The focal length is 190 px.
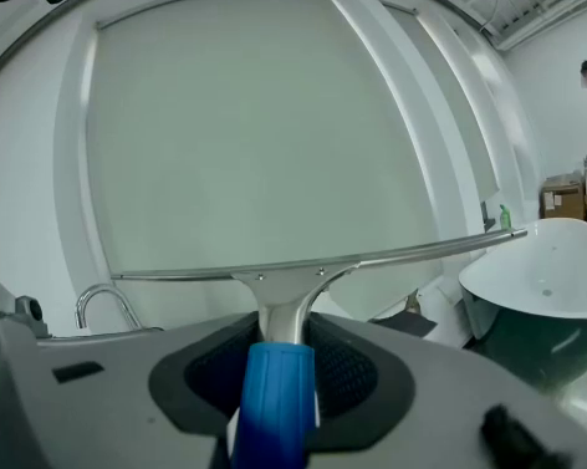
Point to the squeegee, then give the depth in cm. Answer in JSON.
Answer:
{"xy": [292, 290], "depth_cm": 10.7}

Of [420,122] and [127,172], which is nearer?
[127,172]

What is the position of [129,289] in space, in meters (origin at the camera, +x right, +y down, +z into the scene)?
(-0.645, 0.230, 0.588)

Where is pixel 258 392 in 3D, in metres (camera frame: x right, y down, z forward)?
(-0.014, 0.068, 0.067)

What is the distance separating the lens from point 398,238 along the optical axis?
87.0cm

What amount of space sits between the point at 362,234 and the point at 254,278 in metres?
0.77

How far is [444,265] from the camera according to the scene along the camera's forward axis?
0.96 metres

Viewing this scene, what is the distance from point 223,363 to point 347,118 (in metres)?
0.97

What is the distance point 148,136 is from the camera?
578 millimetres

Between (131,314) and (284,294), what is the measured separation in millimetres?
529

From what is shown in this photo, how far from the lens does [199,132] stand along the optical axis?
62.8cm

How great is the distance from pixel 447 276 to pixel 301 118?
119.0cm

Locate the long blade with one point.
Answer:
[378, 254]

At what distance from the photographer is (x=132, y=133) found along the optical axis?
55.8cm

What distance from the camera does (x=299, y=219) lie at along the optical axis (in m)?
0.74

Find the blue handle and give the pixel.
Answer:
(274, 413)

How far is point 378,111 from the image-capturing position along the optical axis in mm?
824

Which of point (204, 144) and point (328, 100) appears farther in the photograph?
point (328, 100)

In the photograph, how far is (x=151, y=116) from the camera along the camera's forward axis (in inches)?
22.53

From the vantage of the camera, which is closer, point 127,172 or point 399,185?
point 127,172
